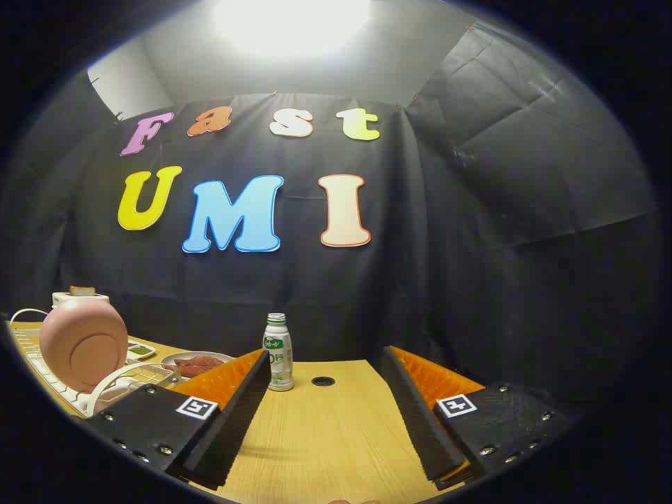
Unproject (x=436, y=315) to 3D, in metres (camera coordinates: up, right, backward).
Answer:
(-0.228, 0.321, -0.656)

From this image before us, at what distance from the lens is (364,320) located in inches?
26.68

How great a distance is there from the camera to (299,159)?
0.802 meters

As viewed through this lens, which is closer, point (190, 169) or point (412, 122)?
point (190, 169)

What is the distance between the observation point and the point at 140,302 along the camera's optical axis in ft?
1.853

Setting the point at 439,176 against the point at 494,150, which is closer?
the point at 494,150

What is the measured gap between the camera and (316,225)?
2.415 feet

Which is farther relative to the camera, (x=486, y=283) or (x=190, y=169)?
(x=190, y=169)

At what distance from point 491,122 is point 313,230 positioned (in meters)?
0.704

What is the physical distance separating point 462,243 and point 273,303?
23.31 inches

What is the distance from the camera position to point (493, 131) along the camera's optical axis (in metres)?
0.450

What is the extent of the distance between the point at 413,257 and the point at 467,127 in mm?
558

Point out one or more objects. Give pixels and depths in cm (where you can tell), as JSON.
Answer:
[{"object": "wooden table", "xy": [323, 434]}, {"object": "white toaster", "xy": [79, 297]}, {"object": "white dish rack", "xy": [113, 388]}, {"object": "pink plate", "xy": [83, 344]}, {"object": "small white bottle", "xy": [278, 351], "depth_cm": 39.0}]

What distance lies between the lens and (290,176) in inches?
30.56

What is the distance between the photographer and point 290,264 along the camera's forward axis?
68.9cm

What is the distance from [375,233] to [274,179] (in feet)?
1.370

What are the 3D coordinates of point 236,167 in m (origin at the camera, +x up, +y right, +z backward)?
(0.372, -0.375, -0.760)

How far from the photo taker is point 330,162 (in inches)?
32.17
